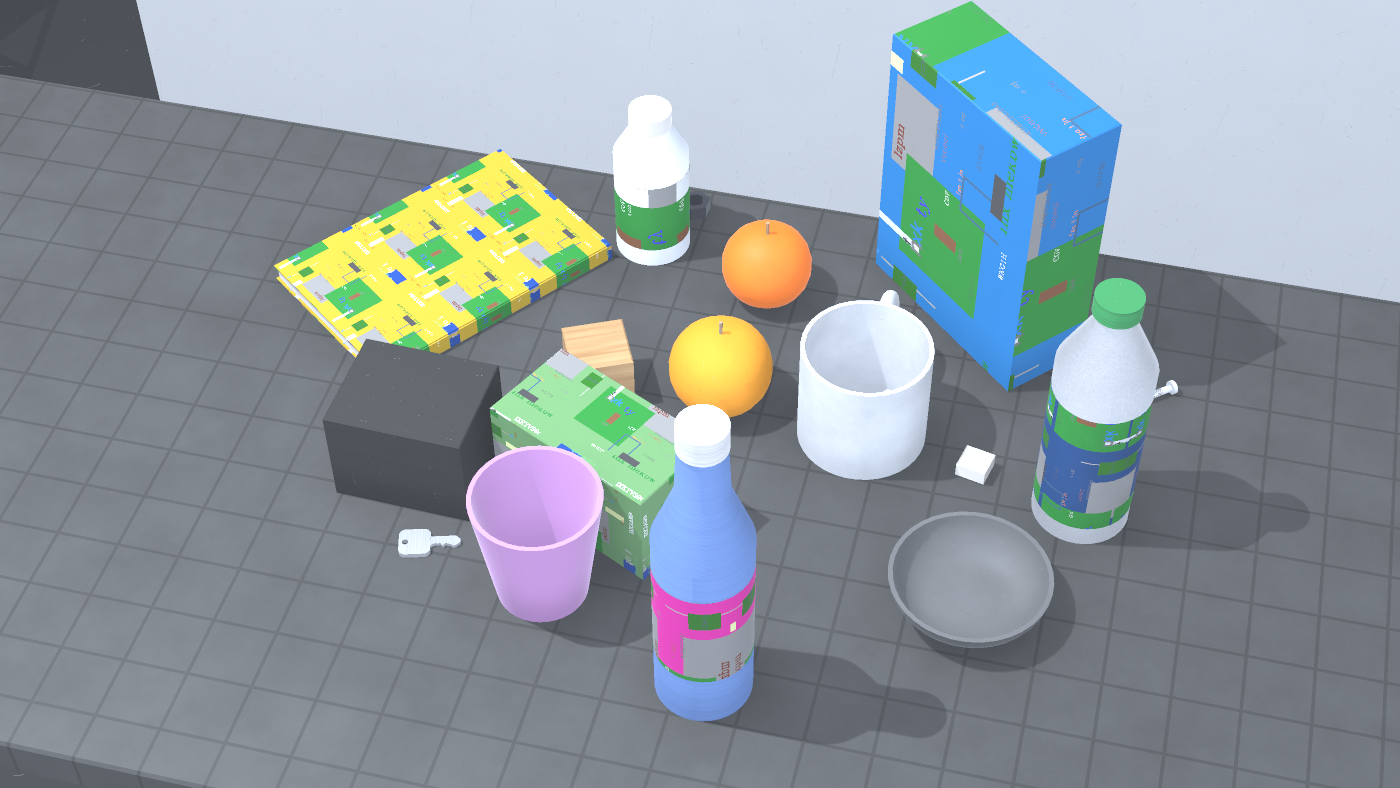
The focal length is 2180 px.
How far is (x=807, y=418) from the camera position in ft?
4.660

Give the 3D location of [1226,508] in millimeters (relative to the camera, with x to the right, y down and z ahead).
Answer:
(341, 74, 1413)

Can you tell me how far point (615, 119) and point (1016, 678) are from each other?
2.923ft

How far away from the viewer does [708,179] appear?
2080 mm

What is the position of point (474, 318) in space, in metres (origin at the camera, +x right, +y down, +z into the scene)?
(-0.157, -0.052, 1.515)

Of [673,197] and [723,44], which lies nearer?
[673,197]

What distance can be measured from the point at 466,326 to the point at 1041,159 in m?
0.423

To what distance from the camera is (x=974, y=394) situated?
58.36 inches

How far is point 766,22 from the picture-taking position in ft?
6.324

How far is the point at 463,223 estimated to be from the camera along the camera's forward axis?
1.581 m

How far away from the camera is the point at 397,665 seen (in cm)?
133.1

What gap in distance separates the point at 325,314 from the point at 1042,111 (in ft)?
1.686

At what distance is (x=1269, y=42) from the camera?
181.4 centimetres

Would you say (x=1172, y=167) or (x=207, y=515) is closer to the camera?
(x=207, y=515)

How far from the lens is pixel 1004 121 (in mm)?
1357

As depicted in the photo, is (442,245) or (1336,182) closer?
(442,245)

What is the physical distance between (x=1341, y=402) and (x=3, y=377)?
91.3 centimetres
